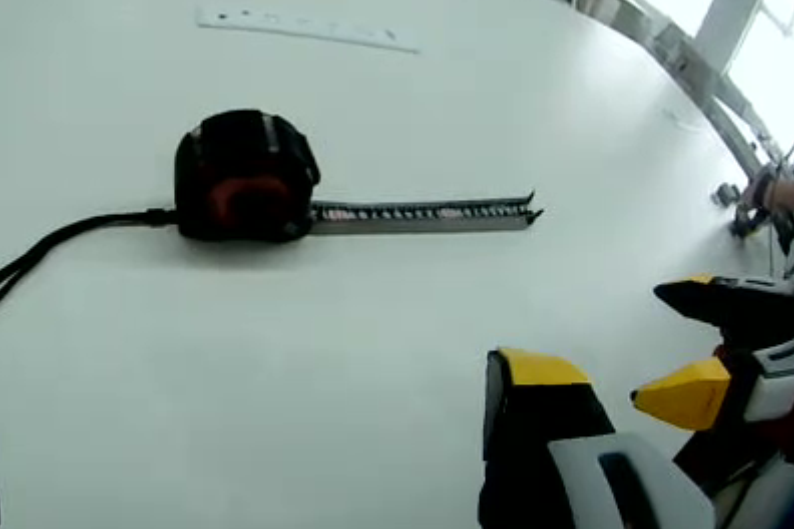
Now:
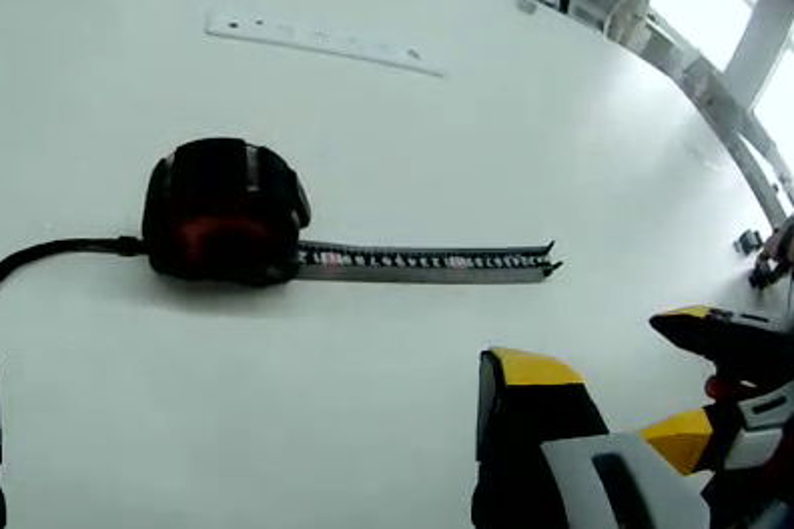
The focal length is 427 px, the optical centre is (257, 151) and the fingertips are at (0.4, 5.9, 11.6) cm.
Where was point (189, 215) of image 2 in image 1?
[217, 179]
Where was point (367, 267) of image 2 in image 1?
[370, 221]
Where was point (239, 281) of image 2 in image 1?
[261, 238]
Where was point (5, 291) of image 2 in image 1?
[45, 269]
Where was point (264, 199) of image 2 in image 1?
[283, 158]
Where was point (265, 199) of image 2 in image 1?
[284, 158]
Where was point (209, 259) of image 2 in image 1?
[237, 218]
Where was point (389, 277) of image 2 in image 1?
[390, 229]
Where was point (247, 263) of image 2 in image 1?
[270, 219]
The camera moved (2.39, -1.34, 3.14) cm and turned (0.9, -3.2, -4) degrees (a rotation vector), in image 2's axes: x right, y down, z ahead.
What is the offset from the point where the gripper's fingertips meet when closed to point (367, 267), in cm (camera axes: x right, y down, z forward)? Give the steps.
Same point in image 1: (370, 221)
Lens distortion: too large to triangulate
Estimated depth: about 26.5 cm
Right of the camera: about 7.2 cm
Down from the camera: about 7.6 cm
Offset = (right, down, depth) - fingertips = (7.2, 7.6, 26.5) - (0.4, 5.9, 11.6) = (6.8, 1.7, 14.9) cm
If I closed now, would that point be between the fingertips? no
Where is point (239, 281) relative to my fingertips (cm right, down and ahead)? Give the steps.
Same point in image 1: (261, 238)
Lens distortion: small
Corrected for the turn = (261, 238) rotated by (-0.9, 3.2, 4) degrees = (279, 246)
Disparity in x = 279 - 239 = 40 px
Pixels from centre = 279 - 257 = 22 px
Depth = (focal length * move right - pixels from centre * move ahead) / disparity = (427 * 2.39 - 22 * 3.14) / 40 = (1020.53 - 69.08) / 40 = 951.45 / 40 = 23.8 cm
Right of the camera: about -1.0 cm
Down from the camera: about 7.5 cm
Offset = (right, down, depth) - fingertips = (-1.0, 7.5, 23.8) - (0.4, 5.9, 11.6) = (-1.4, 1.6, 12.2) cm
If I closed now, would that point be between the fingertips? no
